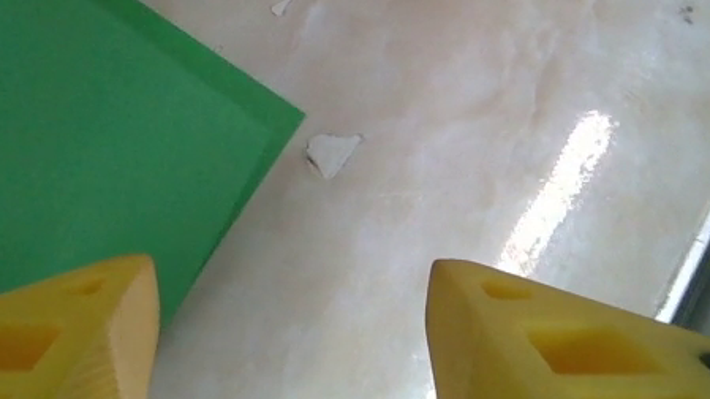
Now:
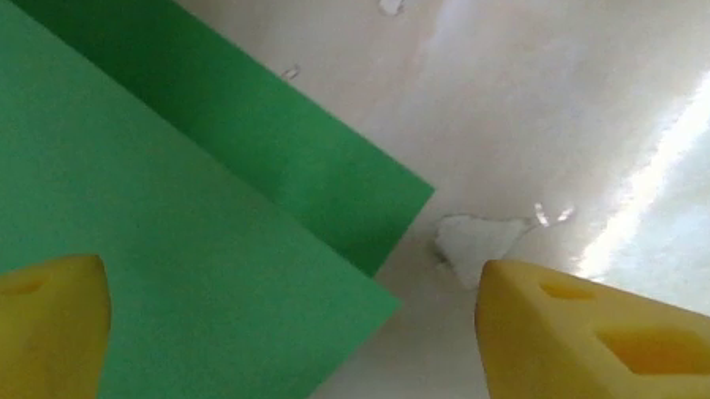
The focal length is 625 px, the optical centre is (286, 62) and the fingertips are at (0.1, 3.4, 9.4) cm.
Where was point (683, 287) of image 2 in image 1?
[451, 170]
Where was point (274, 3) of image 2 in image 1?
[208, 7]
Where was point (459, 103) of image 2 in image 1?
[319, 67]
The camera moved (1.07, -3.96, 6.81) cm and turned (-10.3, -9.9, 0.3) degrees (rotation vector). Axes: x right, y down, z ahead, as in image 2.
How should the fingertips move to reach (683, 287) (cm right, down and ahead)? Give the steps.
Match in image 1: (451, 170)
Lens distortion: small
Without the rotation = (451, 170) rotated by (10.3, 9.9, -0.3) degrees = (570, 58)
Disparity in y = 58 - 287 = -229 px
Pixels from centre = 58 - 62 = -4 px
Depth = (focal length * move down - pixels from centre * move ahead) / disparity = (625 * (-3.96) - (-4) * 6.81) / (-229) = (-2475 - (-27.24)) / (-229) = -2447.76 / (-229) = 10.7 cm
Right of the camera = (x - centre x) * depth / focal length = (683 - 286) * 10.7 / 625 = 6.8 cm
Down from the camera = (y - centre y) * depth / focal length = (287 - 62) * 10.7 / 625 = 3.9 cm
Offset = (right, down, depth) - fingertips = (6.8, 3.9, 10.7) - (0.1, 3.4, 9.4) = (6.7, 0.5, 1.3) cm
Between the fingers? no
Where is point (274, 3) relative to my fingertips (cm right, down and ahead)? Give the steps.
Match in image 1: (208, 7)
Lens distortion: small
Without the rotation = (208, 7) rotated by (10.3, 9.9, -0.3) degrees = (315, -109)
Disparity in y = -109 - 3 = -112 px
Pixels from centre = -109 - 62 = -171 px
Depth = (focal length * move down - pixels from centre * move ahead) / disparity = (625 * (-3.96) - (-171) * 6.81) / (-112) = (-2475 - (-1164.51)) / (-112) = -1310.49 / (-112) = 11.7 cm
Right of the camera = (x - centre x) * depth / focal length = (274 - 286) * 11.7 / 625 = -0.2 cm
Down from the camera = (y - centre y) * depth / focal length = (3 - 62) * 11.7 / 625 = -1.1 cm
Offset = (right, down, depth) - fingertips = (-0.2, -1.1, 11.7) - (0.1, 3.4, 9.4) = (-0.3, -4.5, 2.3) cm
Between the fingers? no
